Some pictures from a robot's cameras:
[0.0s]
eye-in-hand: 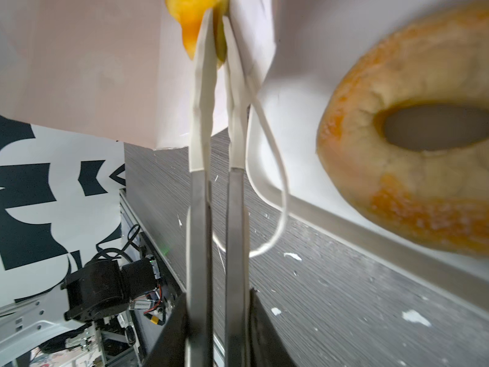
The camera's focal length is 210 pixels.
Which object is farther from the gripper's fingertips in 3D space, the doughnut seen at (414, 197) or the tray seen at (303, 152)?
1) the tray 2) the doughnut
1

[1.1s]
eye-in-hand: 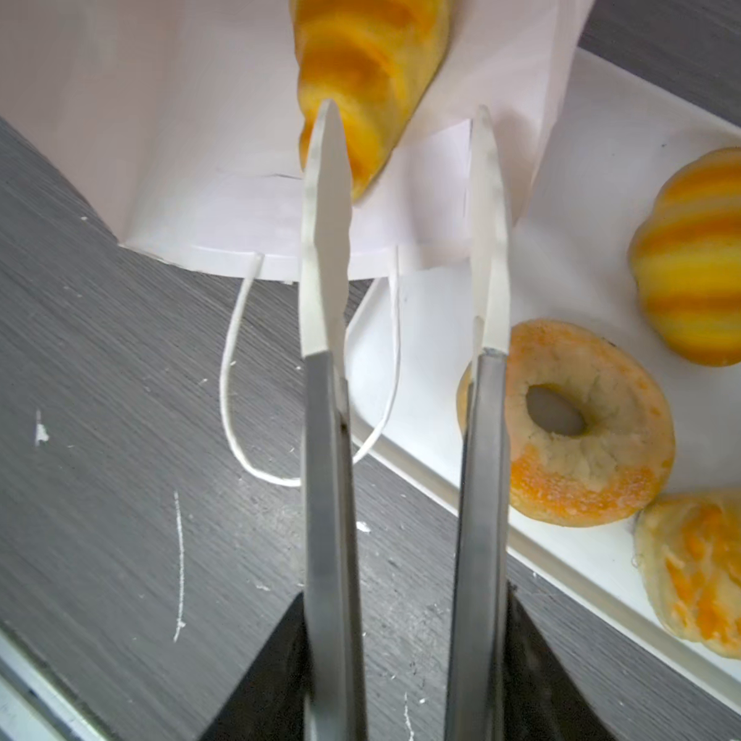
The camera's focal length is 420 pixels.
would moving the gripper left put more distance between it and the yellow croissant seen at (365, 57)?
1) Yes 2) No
2

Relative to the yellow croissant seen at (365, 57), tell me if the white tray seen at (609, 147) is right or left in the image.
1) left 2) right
2

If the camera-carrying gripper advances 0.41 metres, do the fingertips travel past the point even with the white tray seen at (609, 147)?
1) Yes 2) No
1

